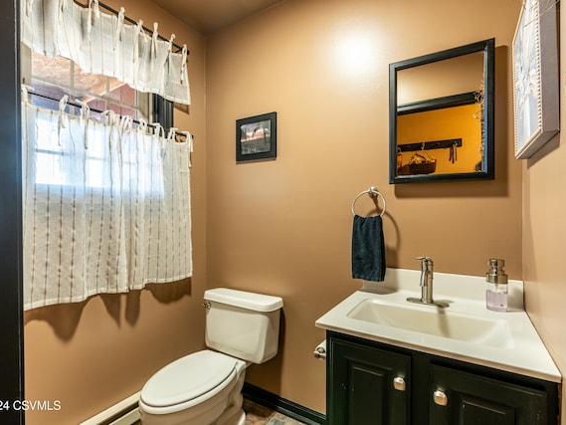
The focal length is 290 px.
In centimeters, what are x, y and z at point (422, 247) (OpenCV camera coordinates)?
(66, 16, 136)

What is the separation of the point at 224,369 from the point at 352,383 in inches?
30.6

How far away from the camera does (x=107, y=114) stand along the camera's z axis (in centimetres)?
154

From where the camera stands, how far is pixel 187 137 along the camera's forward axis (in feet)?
6.42

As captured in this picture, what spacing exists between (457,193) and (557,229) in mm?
584

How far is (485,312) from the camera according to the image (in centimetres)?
113

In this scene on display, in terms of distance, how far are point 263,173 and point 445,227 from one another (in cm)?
107

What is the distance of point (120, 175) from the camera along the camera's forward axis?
1.58 meters

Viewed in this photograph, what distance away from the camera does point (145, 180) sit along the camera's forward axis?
1709 mm

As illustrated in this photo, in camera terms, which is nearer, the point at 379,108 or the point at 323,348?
the point at 323,348

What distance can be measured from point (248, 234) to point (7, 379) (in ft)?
4.89

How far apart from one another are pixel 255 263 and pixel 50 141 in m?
1.20

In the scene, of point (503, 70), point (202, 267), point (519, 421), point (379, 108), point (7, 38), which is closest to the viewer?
point (7, 38)

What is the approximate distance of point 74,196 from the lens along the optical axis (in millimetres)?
1410

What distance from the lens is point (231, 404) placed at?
1.67 m

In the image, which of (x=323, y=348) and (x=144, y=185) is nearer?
(x=323, y=348)

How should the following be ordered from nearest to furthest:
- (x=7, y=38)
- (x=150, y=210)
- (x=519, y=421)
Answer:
(x=7, y=38)
(x=519, y=421)
(x=150, y=210)

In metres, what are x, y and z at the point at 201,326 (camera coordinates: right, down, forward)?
(-0.58, 0.82, 2.12)

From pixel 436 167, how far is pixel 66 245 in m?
1.74

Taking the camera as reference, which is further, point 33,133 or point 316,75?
point 316,75

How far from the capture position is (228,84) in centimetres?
202

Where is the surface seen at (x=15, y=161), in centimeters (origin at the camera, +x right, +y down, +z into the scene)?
(-40, -8, 45)

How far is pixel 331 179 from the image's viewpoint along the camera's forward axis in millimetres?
1598
